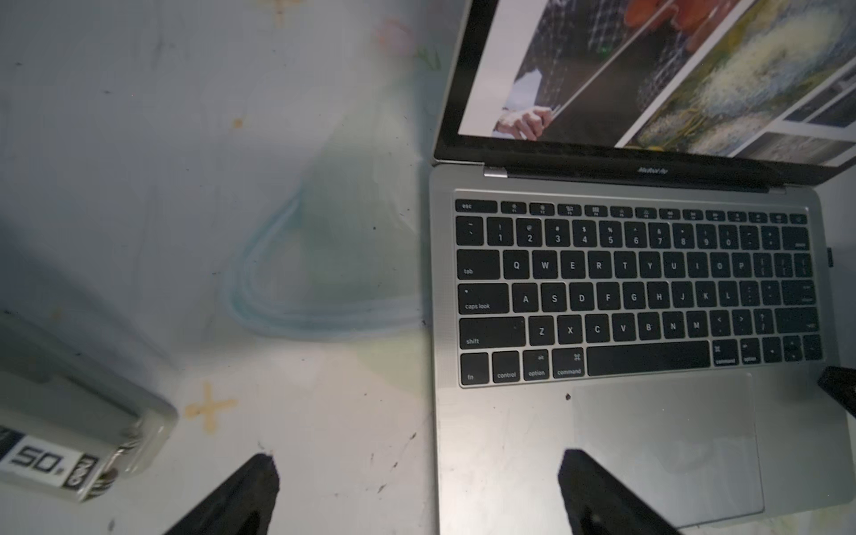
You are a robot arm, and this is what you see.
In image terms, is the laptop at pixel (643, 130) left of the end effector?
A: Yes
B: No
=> B
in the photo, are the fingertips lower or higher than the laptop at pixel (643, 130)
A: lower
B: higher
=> A
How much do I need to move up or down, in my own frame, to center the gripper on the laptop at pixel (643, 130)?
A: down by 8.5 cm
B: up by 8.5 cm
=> B
